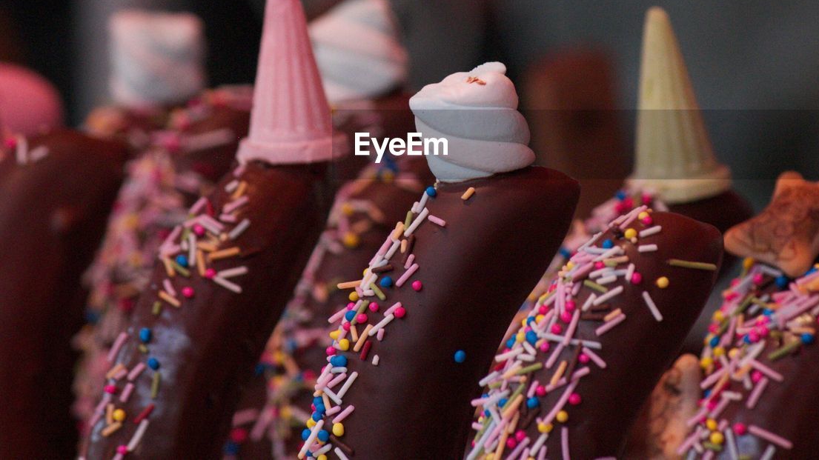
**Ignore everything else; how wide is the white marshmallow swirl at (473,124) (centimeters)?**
2.2 centimeters

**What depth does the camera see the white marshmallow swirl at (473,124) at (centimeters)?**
32.0 centimeters

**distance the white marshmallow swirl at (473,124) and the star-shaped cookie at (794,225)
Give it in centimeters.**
7.5 centimeters

